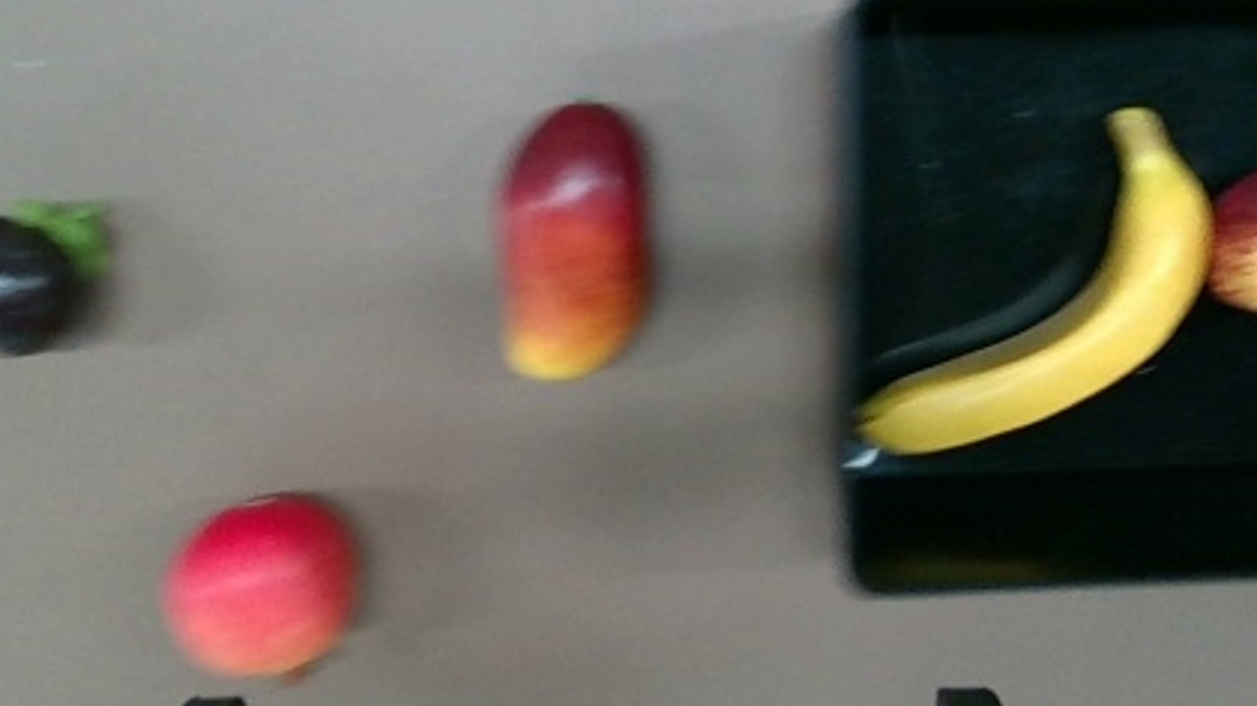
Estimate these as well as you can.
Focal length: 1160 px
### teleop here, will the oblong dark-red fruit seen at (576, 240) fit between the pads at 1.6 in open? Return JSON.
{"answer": false}

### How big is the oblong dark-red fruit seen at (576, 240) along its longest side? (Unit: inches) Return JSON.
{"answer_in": 4.5}

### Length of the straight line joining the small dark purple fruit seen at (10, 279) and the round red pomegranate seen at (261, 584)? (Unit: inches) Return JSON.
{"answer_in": 6.5}

